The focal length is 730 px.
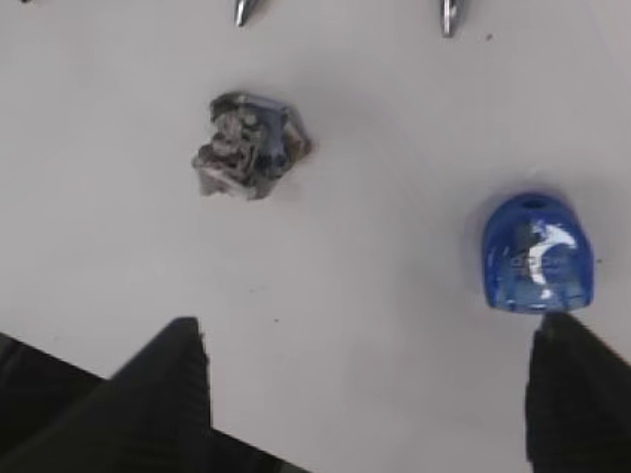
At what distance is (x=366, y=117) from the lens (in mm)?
254

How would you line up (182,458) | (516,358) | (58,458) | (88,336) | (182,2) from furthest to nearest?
1. (88,336)
2. (516,358)
3. (182,2)
4. (182,458)
5. (58,458)

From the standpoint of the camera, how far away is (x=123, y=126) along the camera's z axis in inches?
10.66

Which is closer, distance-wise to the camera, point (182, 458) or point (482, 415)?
point (182, 458)

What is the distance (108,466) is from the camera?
0.081 m

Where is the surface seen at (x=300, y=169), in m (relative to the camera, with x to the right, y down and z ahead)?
(-0.005, -0.024, 0.265)

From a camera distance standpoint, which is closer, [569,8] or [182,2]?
[569,8]

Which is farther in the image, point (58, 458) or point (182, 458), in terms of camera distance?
point (182, 458)

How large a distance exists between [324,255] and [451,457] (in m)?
0.099

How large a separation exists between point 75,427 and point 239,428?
230 millimetres

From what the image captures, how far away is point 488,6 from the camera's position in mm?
234

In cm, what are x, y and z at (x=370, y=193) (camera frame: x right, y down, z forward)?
(2.0, -1.6, 26.4)

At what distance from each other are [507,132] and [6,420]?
1.566 ft

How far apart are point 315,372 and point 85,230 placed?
104mm

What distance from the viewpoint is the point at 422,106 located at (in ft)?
0.818

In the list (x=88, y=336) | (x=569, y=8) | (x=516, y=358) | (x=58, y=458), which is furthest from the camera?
(x=88, y=336)

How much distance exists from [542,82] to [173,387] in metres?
0.182

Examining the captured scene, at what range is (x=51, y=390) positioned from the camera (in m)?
0.595

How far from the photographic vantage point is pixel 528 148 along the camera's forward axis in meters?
0.248

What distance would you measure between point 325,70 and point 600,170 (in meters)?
0.101

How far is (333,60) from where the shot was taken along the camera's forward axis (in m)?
0.249

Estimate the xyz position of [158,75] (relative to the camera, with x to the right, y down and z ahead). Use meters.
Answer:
(-0.055, -0.057, 0.262)

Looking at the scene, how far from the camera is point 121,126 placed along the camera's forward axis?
271 mm
